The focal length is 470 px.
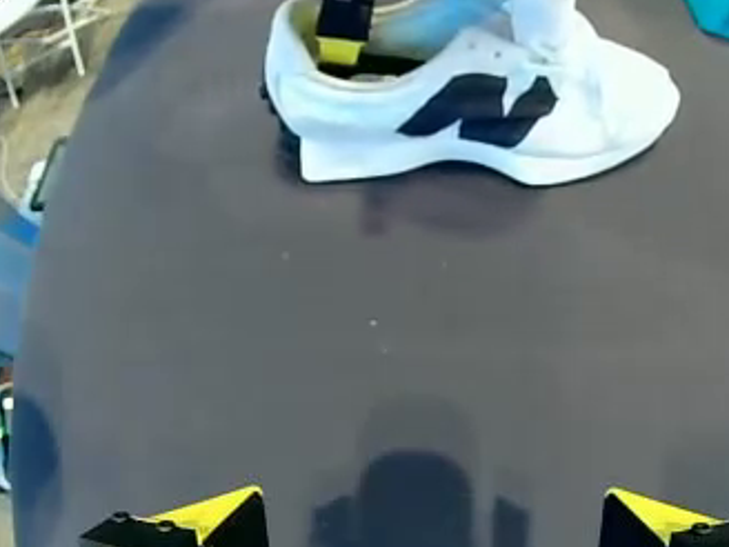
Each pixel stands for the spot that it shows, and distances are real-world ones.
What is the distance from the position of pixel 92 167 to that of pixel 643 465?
495 millimetres

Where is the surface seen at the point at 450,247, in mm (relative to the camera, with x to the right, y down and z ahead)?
(55, -17, 300)

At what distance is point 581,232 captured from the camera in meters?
0.293

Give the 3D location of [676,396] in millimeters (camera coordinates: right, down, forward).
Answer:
(202, 77, 247)

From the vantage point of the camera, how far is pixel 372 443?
264mm

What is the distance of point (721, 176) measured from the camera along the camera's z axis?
0.296 metres

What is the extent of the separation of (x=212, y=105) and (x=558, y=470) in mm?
382

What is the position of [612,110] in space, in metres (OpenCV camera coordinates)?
(0.158, -0.114, 0.266)

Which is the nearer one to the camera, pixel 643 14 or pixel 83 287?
pixel 83 287

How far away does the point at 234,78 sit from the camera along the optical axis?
378mm

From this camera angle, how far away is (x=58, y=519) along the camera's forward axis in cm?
26.8

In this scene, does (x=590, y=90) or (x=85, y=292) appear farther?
(x=85, y=292)

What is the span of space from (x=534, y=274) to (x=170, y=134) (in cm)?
31.3

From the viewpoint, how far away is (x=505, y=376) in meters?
0.267

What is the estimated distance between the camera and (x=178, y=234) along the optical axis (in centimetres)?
33.0

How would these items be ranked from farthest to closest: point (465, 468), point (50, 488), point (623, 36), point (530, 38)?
point (623, 36) → point (50, 488) → point (465, 468) → point (530, 38)

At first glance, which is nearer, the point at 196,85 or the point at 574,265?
the point at 574,265

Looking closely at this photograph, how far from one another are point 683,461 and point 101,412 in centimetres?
40.5

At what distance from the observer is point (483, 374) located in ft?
0.886

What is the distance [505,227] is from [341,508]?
0.681ft

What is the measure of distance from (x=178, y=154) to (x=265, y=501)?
0.888 feet

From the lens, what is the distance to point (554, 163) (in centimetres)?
29.1

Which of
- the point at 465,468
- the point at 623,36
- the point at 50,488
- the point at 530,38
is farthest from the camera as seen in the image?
the point at 623,36
